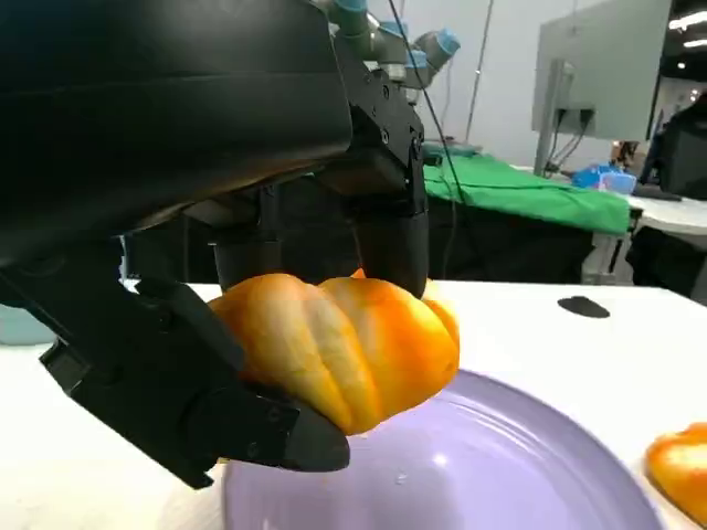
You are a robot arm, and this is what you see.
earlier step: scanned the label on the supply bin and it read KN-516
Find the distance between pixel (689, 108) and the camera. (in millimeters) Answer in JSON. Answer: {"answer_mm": 1564}
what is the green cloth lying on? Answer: a table in the background
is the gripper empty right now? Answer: no, it's holding a bread roll.
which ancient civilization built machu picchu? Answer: the inca
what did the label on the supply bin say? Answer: the supply bin label said KN-516.
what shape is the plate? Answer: round
